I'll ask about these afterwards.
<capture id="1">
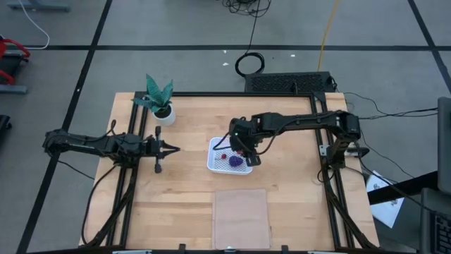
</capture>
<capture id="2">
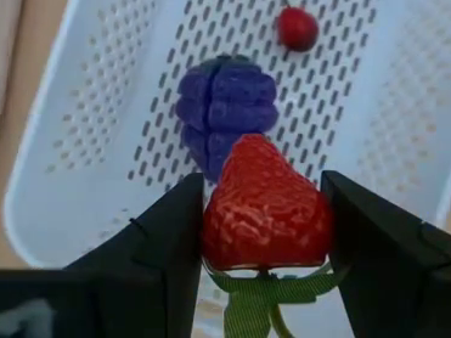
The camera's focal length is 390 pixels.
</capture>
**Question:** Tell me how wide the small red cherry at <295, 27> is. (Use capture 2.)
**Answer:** ~2.1 cm

